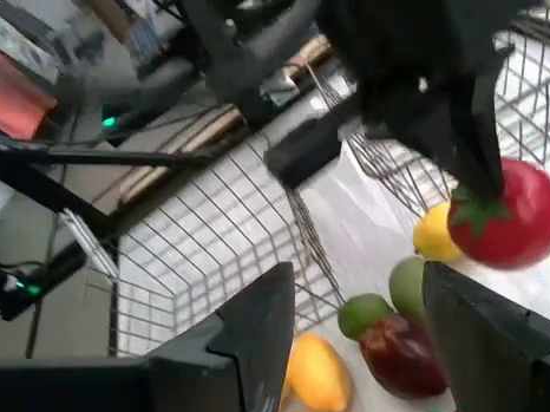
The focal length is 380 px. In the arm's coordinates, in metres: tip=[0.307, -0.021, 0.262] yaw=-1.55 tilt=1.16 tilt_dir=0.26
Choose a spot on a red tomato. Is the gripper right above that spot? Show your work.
Red tomato: at (508, 213)
Where the gripper would land: below the image
Gap right in the image ~ 0.053 m
Gap up in the image ~ 0.091 m
Image right, in the arm's axes = (cos(yaw), sin(yaw)) = (cos(-1.55), sin(-1.55)) = (0.021, -1.000)
Image up, in the arm's axes = (-sin(yaw), cos(yaw)) = (1.000, 0.021)
Move = gap right * image right + gap up * image up = 0.053 * (0.021, -1.000) + 0.091 * (1.000, 0.021) = (0.092, -0.051) m
New position = tip + move = (0.307, -0.021) + (0.092, -0.051) = (0.399, -0.072) m
Length of the move = sqrt(0.092**2 + (-0.051)**2) = 0.105 m
Lined up (within 0.02 m)? 0.105 >= 0.02, so no
